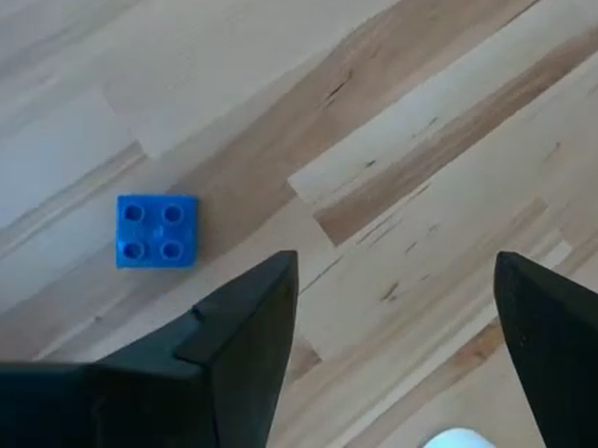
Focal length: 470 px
Input: How far does the arm still need to advance before the fingertips are even with the small blue block (cm)? Just the number.
Output: 9
Input: Do you need to move left to be aligned with the small blue block?
Output: Yep
